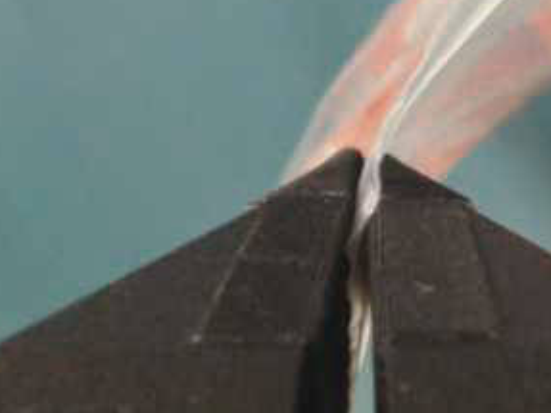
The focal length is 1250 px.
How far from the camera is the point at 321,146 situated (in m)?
0.37

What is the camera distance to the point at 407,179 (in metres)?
0.14

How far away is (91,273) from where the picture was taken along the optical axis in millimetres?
416

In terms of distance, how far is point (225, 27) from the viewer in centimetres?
37.1

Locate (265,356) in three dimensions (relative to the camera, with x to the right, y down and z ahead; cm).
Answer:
(-0.1, 1.1, 9.2)

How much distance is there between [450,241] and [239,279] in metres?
0.02

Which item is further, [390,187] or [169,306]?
[390,187]

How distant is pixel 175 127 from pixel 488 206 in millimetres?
101

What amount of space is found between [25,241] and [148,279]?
12.75 inches

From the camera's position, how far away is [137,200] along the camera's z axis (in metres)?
0.40

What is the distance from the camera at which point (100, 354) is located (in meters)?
0.09

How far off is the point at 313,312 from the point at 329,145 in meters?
0.27

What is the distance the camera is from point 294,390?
93 millimetres

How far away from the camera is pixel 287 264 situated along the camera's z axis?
11.1 cm

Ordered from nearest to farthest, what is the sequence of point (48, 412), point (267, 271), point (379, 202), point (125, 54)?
point (48, 412) → point (267, 271) → point (379, 202) → point (125, 54)

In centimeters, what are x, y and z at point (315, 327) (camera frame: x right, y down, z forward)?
(0.3, 1.0, 10.1)

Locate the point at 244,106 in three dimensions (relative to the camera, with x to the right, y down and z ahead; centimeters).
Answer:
(-0.9, -3.0, 37.6)

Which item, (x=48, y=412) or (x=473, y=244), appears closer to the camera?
(x=48, y=412)

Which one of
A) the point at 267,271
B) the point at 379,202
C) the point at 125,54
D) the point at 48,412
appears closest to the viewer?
the point at 48,412

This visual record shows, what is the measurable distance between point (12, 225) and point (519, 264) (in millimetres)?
334

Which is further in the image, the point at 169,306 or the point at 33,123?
the point at 33,123

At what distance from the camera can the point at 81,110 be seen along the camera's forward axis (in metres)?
0.40

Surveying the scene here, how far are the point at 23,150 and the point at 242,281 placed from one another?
12.53 inches
